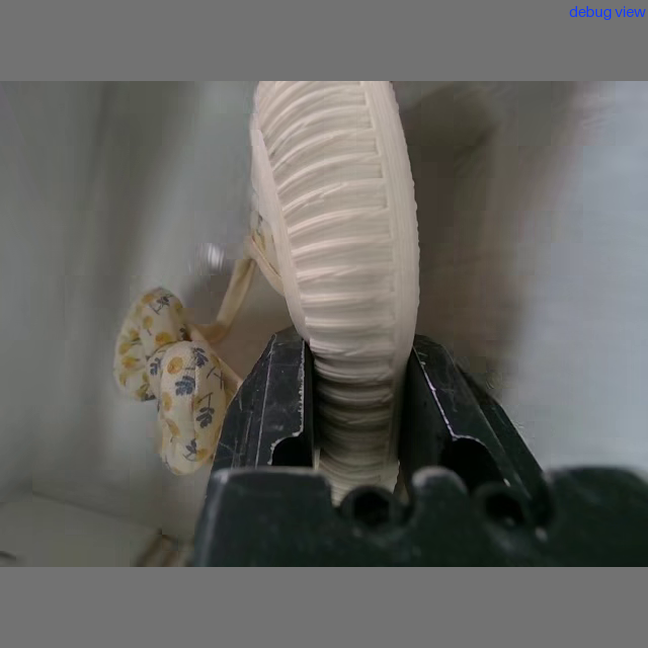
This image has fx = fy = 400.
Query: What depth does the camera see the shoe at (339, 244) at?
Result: Roughly 7 cm.
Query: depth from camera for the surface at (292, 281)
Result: It's 7 cm away.
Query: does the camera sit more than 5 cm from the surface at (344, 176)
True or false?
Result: true
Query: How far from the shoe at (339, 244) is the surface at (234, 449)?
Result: Roughly 4 cm.
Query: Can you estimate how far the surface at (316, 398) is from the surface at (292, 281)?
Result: About 2 cm apart.
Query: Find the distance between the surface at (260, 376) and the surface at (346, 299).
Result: Estimated: 2 cm.
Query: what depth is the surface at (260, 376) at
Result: 7 cm.
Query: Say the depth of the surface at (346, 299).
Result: 7 cm from the camera.
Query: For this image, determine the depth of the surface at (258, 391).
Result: I'd say 7 cm.
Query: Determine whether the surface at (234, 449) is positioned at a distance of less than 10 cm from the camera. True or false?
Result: true
